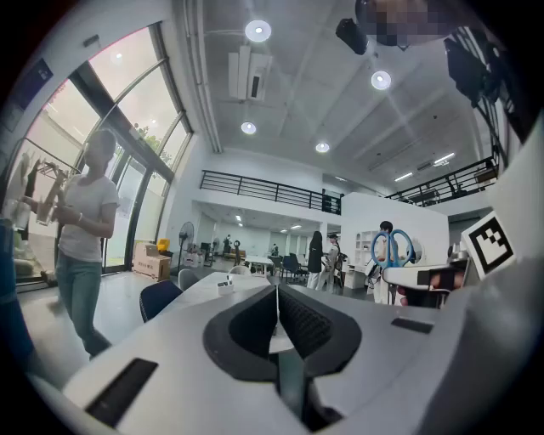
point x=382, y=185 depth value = 5.68 m.
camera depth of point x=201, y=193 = 4.01 m.
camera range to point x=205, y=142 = 3.87 m.
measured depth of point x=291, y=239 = 7.28 m.
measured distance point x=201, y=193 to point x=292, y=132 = 4.17 m.
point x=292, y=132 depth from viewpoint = 4.52 m.
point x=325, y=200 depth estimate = 4.99 m.
